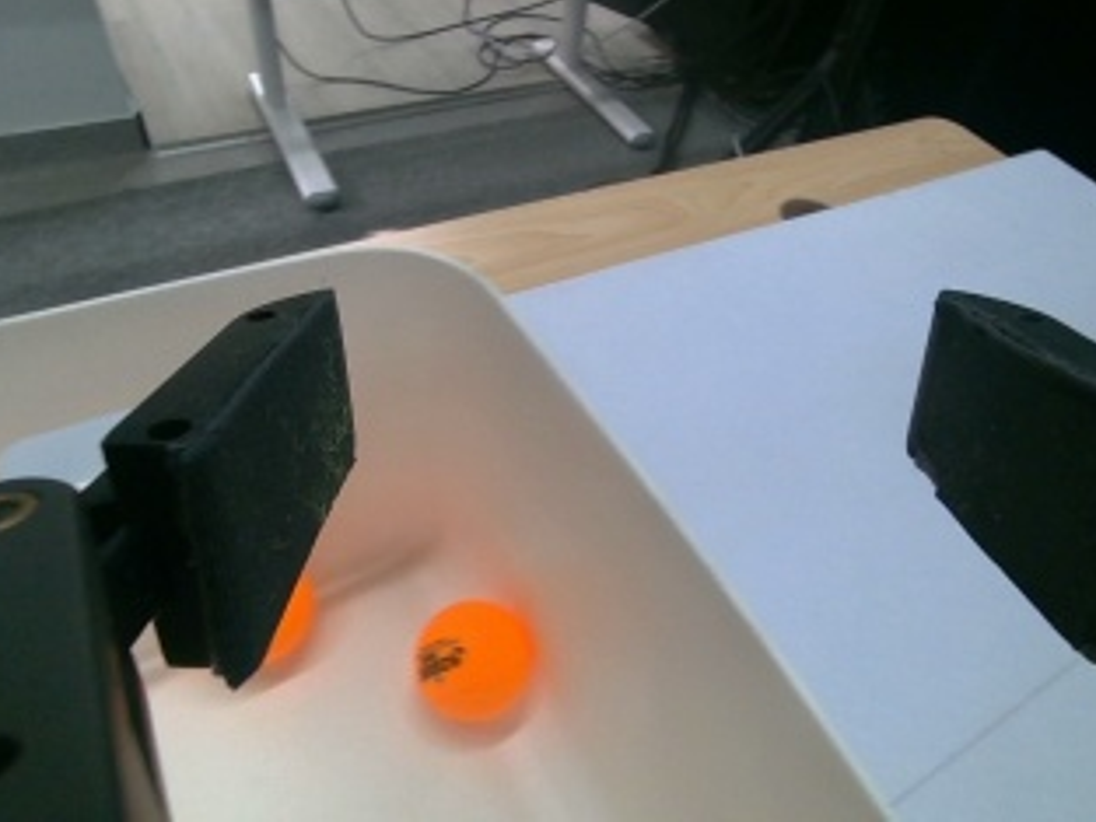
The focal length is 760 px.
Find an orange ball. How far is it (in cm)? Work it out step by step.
Location: (474, 655)
Edge pixels: (418, 664), (540, 664)
Span in pixels = 540 - 418 = 122 px
Actual span ~ 4.3 cm
Distance = focal length * actual span / span in pixels = 760 * 4.3 / 122 = 26.8 cm
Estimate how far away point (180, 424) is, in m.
0.073
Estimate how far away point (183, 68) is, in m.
1.864
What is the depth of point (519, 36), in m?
2.235
